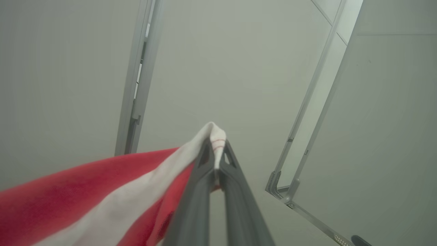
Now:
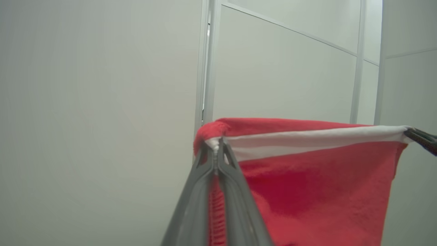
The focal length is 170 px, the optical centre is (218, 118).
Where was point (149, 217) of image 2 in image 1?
[51, 143]
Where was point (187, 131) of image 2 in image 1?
[117, 42]
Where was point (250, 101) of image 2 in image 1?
[208, 31]
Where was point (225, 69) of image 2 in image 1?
out of view
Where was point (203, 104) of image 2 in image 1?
[146, 13]
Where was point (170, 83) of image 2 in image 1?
out of view
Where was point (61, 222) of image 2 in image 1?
out of view
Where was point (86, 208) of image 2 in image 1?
out of view
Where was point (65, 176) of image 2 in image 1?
out of view
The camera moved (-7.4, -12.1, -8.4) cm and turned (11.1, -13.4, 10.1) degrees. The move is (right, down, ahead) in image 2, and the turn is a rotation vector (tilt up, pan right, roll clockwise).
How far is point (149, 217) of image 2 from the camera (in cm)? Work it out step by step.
In image 1: (51, 143)
Lens distortion: too large to triangulate
Depth ≈ 58.9 cm
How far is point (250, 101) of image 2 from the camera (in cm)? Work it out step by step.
In image 1: (208, 31)
Lens distortion: small
With the camera's turn undone = (208, 31) rotated by (-11.1, 13.4, -10.1) degrees = (236, 68)
Shift in y = 68 − 101 = -33 px
Pixels from centre = 68 − 118 = -50 px
Depth = (focal length × move down − pixels from centre × move ahead) ÷ shift = (170 × (-12.1) − (-50) × (-8.4)) ÷ (-33) = (-2057 − 420) ÷ (-33) = -2477 ÷ (-33) = 75.1 cm
